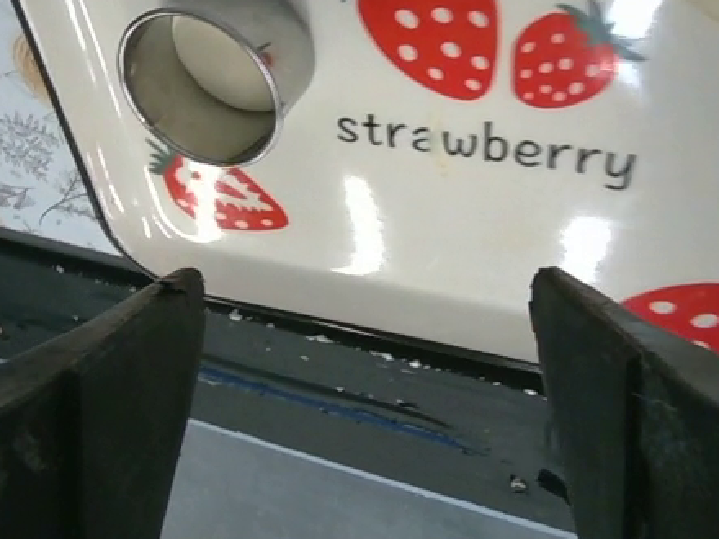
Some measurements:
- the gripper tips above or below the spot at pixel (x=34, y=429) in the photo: above
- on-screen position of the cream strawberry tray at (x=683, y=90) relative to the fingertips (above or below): above
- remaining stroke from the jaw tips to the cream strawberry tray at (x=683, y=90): 8 centimeters
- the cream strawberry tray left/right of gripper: right
